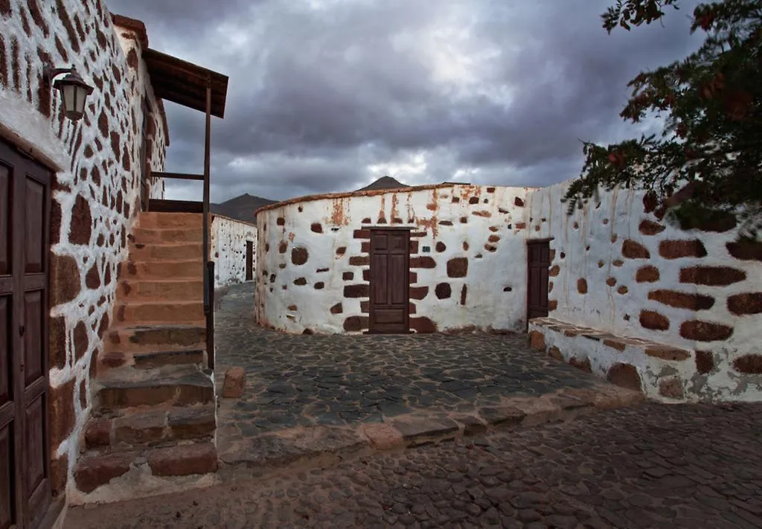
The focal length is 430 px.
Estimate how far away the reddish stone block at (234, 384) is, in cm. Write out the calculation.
Edge pixels: (234, 367), (234, 398)
Real span ≈ 26.1 cm
Span in pixels = 398 − 367 = 31 px
Depth = focal length × real span ÷ span in pixels = 430 × 26.1 ÷ 31 = 362.0 cm
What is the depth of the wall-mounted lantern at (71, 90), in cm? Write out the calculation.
Edge pixels: (45, 66), (77, 121)
Real span ≈ 29.4 cm
Span in pixels = √((77 − 45)² + (121 − 66)²) = 64 px
Depth = focal length × real span ÷ span in pixels = 430 × 29.4 ÷ 64 = 197.5 cm
